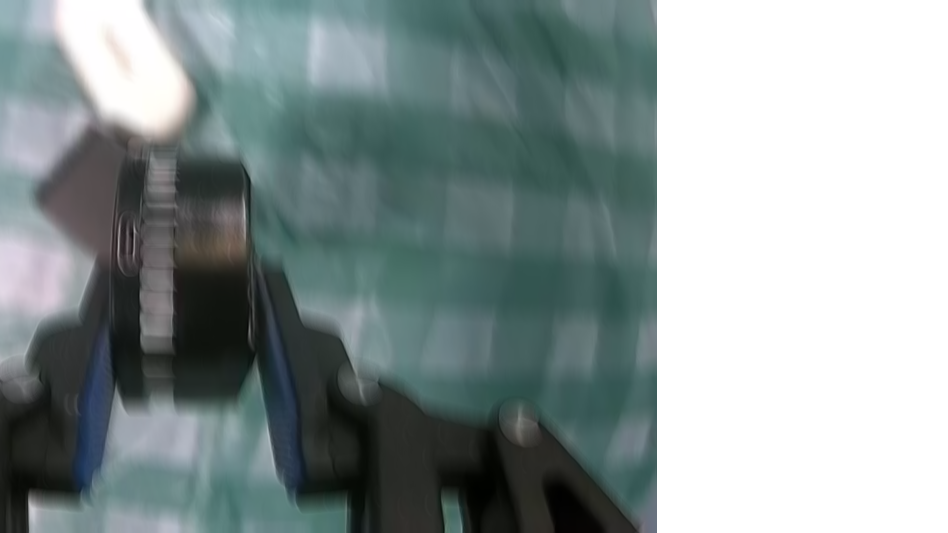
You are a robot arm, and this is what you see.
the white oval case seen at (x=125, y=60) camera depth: 18cm
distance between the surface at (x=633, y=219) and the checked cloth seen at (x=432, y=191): 13cm
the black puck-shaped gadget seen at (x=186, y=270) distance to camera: 10cm
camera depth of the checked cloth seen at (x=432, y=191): 24cm
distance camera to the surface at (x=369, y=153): 23cm
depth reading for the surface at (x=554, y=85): 25cm
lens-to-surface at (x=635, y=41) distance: 25cm
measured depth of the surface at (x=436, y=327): 25cm
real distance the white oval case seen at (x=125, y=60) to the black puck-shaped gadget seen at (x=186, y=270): 12cm
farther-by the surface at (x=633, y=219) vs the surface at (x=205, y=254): 16cm
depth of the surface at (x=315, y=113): 22cm
